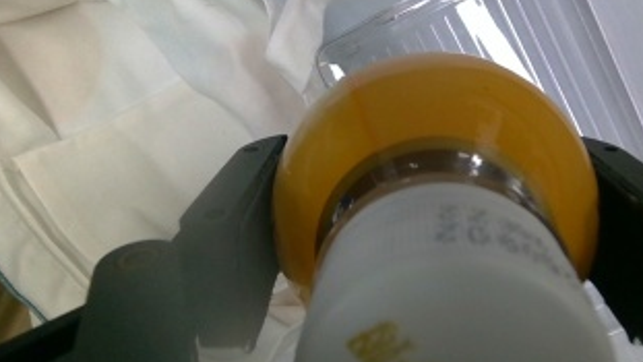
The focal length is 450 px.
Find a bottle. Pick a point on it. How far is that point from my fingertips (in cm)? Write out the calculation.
Where the fingertips would meet: at (419, 164), depth ~ 11.2 cm
Bottle: at (435, 201), depth ~ 6.3 cm
Forward = object depth - fingertip depth = 6.3 - 11.2 = -4.9 cm
Right of the fingertips ~ -0.2 cm
Down from the fingertips ~ 0.2 cm
Distance = sqrt(forward**2 + right**2 + down**2) = sqrt((-4.9)**2 + (-0.2)**2 + 0.2**2) = 4.9 cm
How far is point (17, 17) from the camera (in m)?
0.286
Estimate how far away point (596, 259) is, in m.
0.090
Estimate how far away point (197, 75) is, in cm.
24.3
